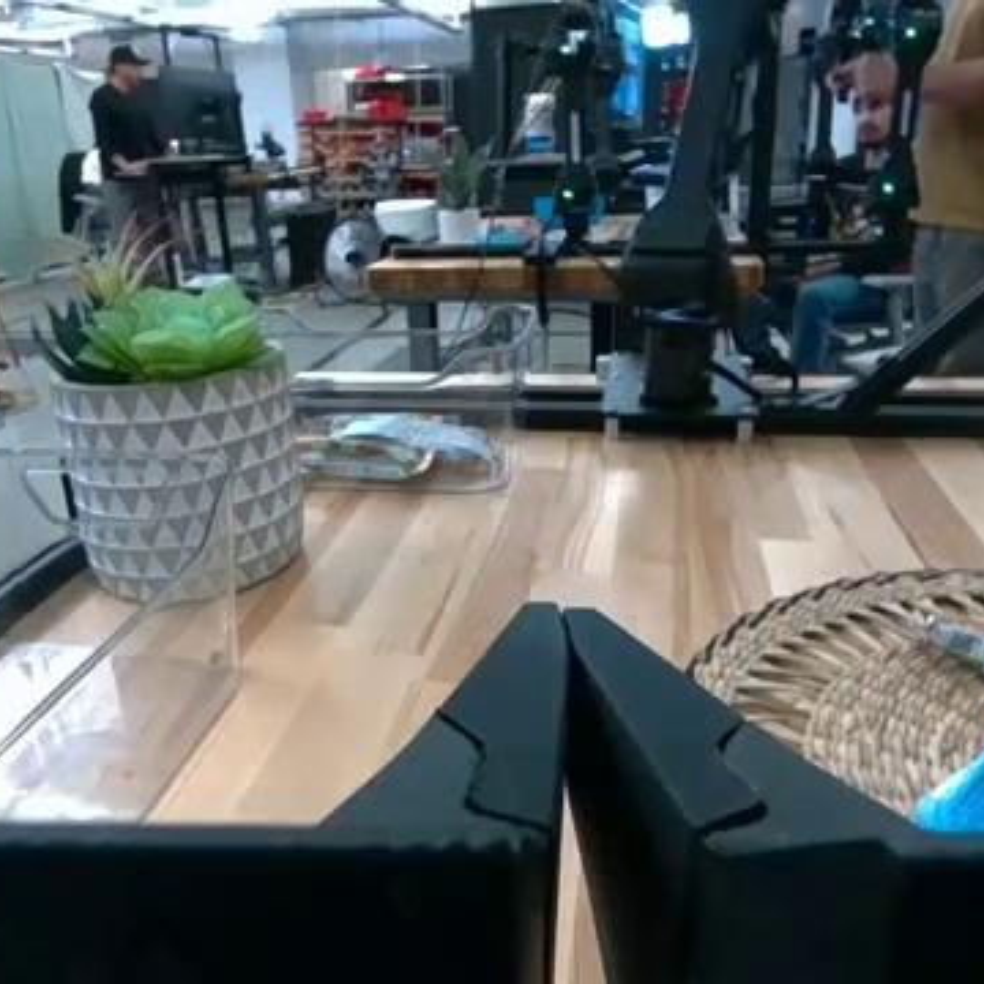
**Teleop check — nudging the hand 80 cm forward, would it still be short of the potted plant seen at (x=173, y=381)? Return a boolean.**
false

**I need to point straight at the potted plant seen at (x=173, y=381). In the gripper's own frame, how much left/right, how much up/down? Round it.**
18 cm left, 5 cm down

